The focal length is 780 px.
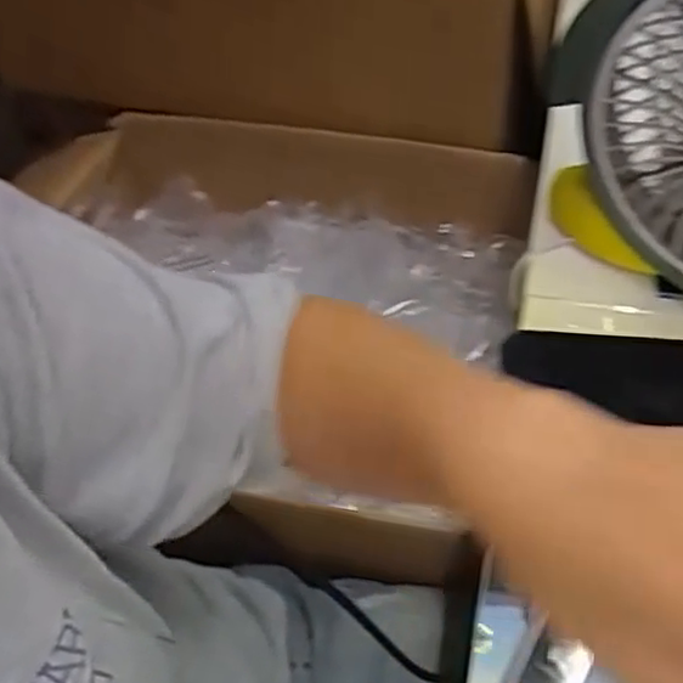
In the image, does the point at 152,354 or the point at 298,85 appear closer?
the point at 152,354

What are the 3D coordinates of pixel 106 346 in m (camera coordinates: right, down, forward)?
(-0.088, 0.002, 0.306)

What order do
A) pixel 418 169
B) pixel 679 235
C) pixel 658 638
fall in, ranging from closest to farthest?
1. pixel 658 638
2. pixel 679 235
3. pixel 418 169

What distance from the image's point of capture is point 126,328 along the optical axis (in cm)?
31.0

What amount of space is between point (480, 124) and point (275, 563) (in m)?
0.484

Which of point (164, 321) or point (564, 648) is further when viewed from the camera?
point (564, 648)

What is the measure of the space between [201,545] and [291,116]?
52.3cm

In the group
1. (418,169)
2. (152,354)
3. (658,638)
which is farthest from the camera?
(418,169)

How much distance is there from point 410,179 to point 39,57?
501 mm

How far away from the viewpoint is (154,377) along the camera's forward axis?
31.5cm

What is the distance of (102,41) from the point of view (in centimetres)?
92.7

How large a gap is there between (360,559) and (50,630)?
0.347 metres

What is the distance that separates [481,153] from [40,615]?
0.612m

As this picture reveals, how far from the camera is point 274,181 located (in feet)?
2.893

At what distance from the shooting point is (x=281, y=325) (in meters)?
0.369

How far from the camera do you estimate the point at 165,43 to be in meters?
0.887

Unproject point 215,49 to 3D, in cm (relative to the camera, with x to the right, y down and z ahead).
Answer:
(-13.6, -32.2, 86.9)

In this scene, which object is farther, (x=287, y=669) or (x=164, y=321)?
(x=287, y=669)

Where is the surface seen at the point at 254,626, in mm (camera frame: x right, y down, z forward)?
(-55, 186, 529)

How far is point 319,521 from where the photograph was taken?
1.872ft

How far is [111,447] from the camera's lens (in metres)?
0.314

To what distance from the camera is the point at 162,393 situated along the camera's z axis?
1.039 ft
